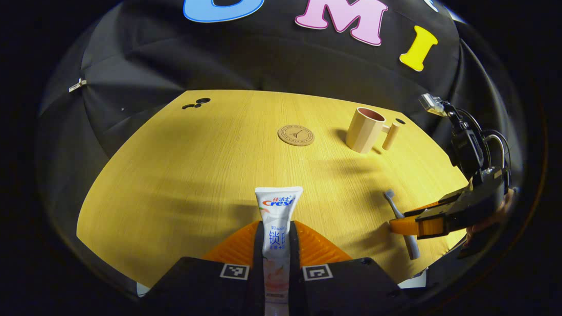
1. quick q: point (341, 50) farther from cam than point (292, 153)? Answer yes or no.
yes
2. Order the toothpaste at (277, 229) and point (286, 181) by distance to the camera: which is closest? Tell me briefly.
That would be the toothpaste at (277, 229).
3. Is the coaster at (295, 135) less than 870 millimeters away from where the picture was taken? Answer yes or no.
yes
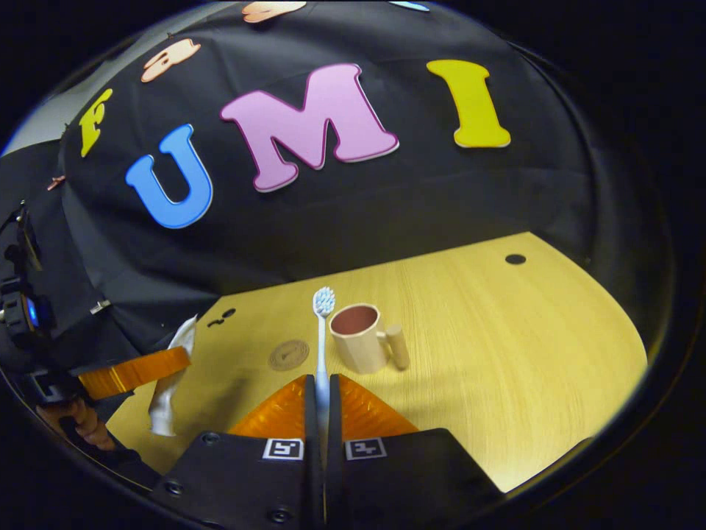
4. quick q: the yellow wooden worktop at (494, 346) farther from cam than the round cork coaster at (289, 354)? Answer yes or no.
no
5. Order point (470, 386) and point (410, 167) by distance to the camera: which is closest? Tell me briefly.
That would be point (470, 386).
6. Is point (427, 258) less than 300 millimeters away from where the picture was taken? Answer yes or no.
no
